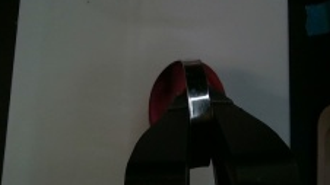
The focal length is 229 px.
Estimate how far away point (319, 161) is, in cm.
19.4
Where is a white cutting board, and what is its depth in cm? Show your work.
Location: (86, 48)
Edges: (16, 46), (288, 46)
Size in pixels = 288 - 16 = 272 px
Actual size: about 25.0 cm
Depth = focal length * actual size / size in pixels = 229 * 25.0 / 272 = 21.0 cm
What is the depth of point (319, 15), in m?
0.211
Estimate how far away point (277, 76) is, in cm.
20.6
